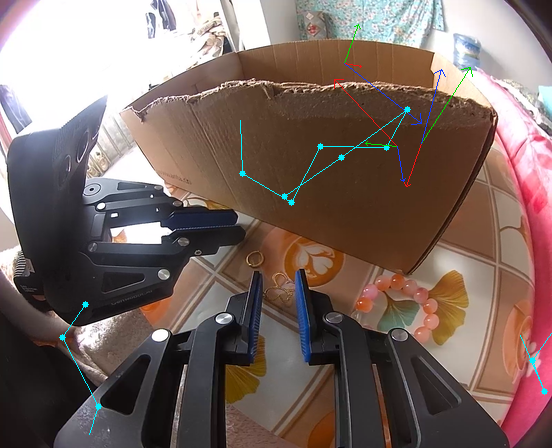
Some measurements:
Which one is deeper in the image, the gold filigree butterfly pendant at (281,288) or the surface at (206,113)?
The gold filigree butterfly pendant at (281,288)
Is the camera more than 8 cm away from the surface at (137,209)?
Yes
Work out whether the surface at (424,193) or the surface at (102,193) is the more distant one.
The surface at (102,193)
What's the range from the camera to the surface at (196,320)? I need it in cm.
12.7 cm
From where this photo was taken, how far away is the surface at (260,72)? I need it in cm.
27.0 cm
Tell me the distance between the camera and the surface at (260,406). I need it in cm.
8.8 cm
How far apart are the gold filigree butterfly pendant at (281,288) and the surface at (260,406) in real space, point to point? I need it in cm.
7.8 cm
